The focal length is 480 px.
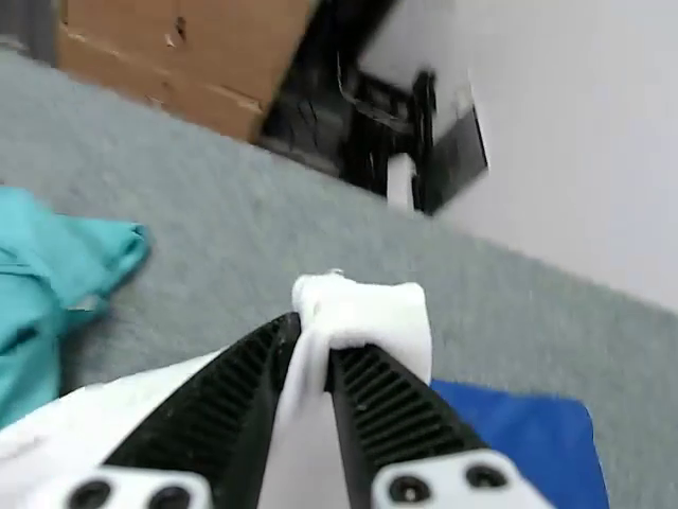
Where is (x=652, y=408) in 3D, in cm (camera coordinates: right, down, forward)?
(36.4, 17.9, 53.8)

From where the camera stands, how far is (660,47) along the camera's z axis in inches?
26.02

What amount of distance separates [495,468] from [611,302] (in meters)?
0.633

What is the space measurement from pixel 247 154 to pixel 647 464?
0.533m

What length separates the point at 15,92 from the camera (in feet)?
1.578

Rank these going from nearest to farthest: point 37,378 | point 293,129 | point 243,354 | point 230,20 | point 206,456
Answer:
point 206,456
point 243,354
point 37,378
point 230,20
point 293,129

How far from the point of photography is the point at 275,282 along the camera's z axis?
45.8 centimetres

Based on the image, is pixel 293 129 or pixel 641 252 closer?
pixel 641 252

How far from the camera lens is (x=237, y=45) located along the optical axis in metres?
1.062

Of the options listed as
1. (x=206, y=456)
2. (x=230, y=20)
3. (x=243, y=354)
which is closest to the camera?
(x=206, y=456)

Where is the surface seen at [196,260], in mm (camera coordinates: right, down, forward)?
(-119, 11, 443)

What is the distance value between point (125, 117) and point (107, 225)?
0.495 ft

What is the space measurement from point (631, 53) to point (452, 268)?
17.98 inches

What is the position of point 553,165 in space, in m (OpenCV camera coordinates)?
(0.378, -0.137, 0.804)

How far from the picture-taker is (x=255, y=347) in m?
0.119

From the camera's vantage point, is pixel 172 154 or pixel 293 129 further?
pixel 293 129

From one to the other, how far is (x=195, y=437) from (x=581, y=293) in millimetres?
618

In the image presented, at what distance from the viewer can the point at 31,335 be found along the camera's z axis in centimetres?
30.8

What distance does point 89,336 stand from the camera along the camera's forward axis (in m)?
0.374

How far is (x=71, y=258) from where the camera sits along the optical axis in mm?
371

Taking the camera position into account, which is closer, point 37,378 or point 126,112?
point 37,378

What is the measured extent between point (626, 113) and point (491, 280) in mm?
359

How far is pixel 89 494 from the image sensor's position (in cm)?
7.2
